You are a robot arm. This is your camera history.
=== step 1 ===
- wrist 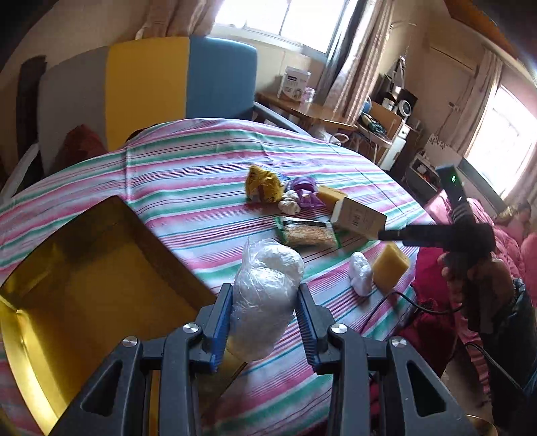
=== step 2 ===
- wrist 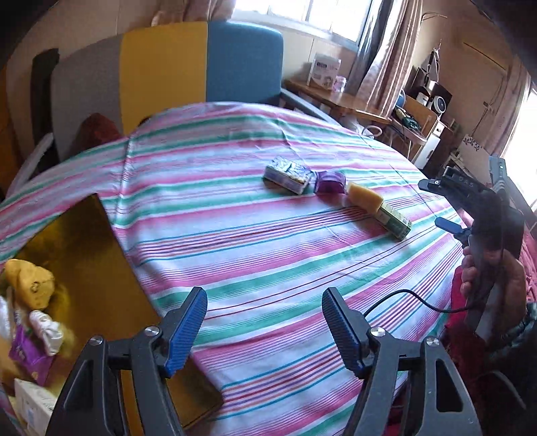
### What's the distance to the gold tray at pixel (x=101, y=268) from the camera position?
I'd estimate 19.1 centimeters.

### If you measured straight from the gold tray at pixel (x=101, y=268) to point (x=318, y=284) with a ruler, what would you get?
The distance is about 26.7 centimeters.

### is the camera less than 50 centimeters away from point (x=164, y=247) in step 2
Yes

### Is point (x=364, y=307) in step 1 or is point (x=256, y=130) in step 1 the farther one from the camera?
Point (x=256, y=130) in step 1, I'd say.

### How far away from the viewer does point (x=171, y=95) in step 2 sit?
It's roughly 65.7 centimeters from the lens.

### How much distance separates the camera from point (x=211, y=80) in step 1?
Estimated at 74.7 centimeters.

